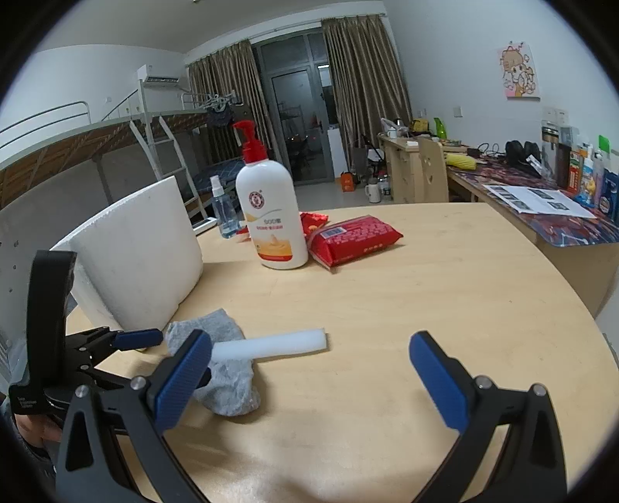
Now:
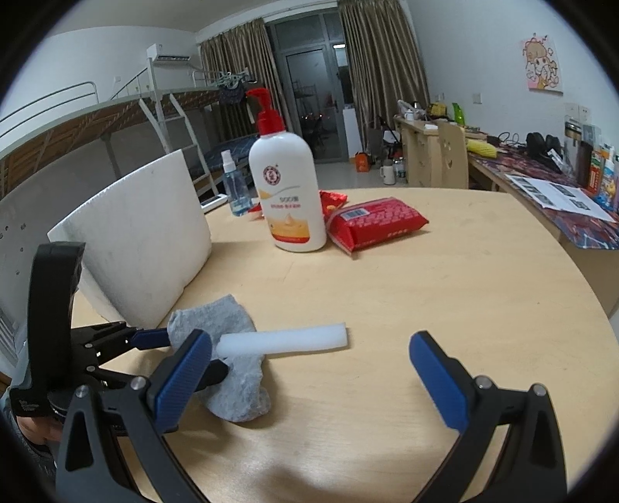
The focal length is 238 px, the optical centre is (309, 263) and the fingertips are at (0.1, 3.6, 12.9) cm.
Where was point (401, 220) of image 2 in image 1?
[376, 236]
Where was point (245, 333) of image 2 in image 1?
[236, 341]
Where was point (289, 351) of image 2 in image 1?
[276, 355]
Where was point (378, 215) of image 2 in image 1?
[355, 232]
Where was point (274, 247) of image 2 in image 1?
[261, 265]
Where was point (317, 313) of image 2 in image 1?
[300, 322]
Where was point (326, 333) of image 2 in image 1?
[308, 338]
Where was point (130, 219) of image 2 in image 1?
[130, 239]
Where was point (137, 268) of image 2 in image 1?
[136, 284]
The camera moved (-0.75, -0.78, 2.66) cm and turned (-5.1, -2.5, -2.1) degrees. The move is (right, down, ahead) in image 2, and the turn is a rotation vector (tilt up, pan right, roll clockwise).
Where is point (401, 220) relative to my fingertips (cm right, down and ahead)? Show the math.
Same point in image 1: (376, 236)
Lens distortion: too large to triangulate
Depth ~ 26.9 cm
Right of the camera ~ 11.0 cm
Down from the camera ~ -5.1 cm
Offset = (right, down, depth) - fingertips = (11.0, -5.1, 26.9) - (0.1, 3.6, 12.9) = (10.9, -8.7, 14.0) cm
Between the fingers? no
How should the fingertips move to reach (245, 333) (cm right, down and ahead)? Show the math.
Same point in image 1: (236, 341)
Lens distortion: too large to triangulate
Depth ~ 18.9 cm
Right of the camera ~ -5.4 cm
Down from the camera ~ 5.9 cm
Offset = (right, down, depth) - fingertips = (-5.4, 5.9, 18.9) - (0.1, 3.6, 12.9) = (-5.5, 2.3, 6.0) cm
Between the fingers? no
